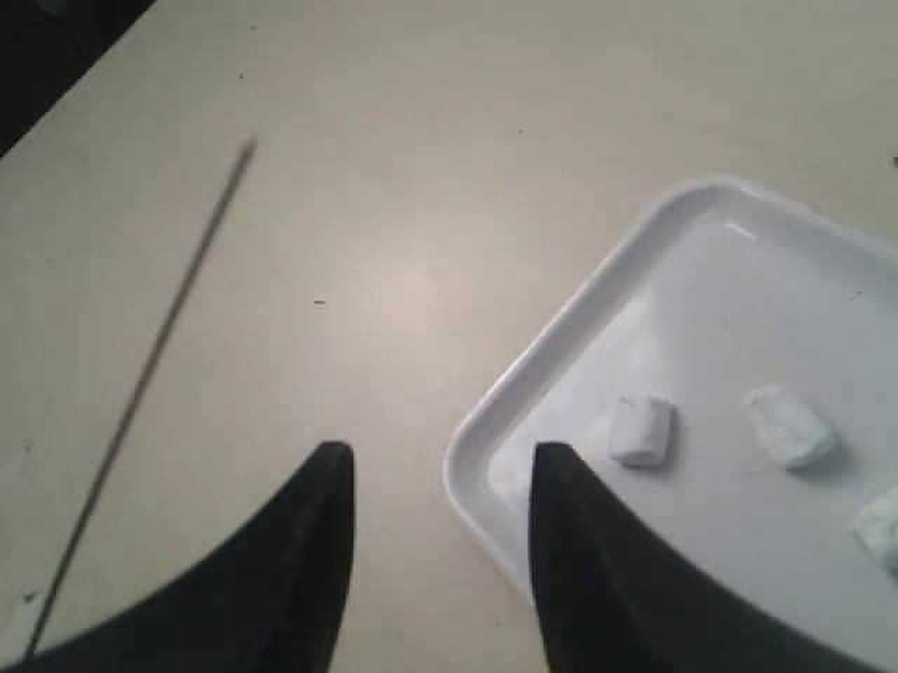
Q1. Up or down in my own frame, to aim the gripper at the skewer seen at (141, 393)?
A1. Down.

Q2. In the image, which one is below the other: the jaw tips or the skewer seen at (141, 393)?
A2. The jaw tips.

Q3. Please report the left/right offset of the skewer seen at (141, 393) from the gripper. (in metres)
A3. 0.191 m to the left.

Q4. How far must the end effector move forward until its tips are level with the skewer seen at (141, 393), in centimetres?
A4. ~29.7 cm.

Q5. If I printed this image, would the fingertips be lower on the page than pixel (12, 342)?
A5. Yes.

